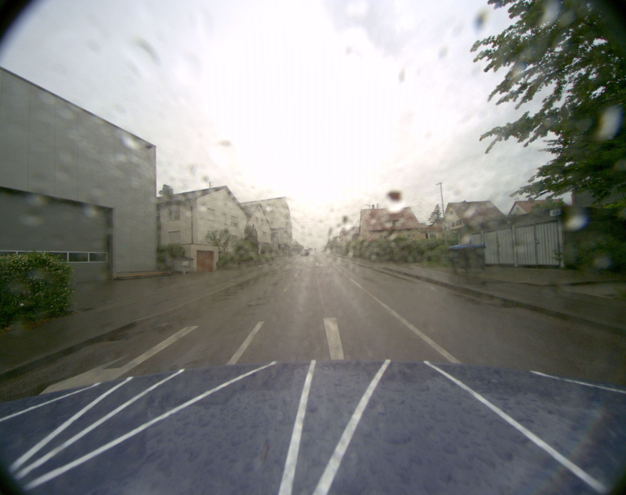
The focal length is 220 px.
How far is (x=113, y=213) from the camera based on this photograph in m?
15.2

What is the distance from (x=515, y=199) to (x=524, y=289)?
3.05m

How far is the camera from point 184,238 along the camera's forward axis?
25.1 metres

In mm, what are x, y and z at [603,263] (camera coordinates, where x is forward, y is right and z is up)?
(6824, 8978, -427)

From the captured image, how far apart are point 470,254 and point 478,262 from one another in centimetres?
53

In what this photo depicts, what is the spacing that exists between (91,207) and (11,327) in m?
13.3

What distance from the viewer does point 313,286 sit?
1018 centimetres

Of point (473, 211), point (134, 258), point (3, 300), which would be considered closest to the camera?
point (3, 300)

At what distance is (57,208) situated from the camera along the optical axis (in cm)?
1289

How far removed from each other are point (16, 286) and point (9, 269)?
1.47ft

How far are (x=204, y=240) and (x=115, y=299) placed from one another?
59.9 ft

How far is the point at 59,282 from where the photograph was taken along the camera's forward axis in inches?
216

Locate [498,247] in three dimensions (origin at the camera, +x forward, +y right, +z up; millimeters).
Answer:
(10593, 8873, 110)

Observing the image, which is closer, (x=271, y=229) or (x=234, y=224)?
(x=234, y=224)

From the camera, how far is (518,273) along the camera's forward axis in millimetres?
9098

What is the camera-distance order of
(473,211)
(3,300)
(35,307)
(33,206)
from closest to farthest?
(3,300), (35,307), (33,206), (473,211)

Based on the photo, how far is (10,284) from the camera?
4.77 metres

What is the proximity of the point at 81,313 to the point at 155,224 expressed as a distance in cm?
1388

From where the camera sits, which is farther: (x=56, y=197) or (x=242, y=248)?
(x=242, y=248)

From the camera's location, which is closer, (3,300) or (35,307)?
(3,300)

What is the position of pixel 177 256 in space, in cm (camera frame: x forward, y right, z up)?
(1988, -1239, -54)

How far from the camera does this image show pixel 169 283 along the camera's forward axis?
40.8ft

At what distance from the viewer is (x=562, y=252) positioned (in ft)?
26.0
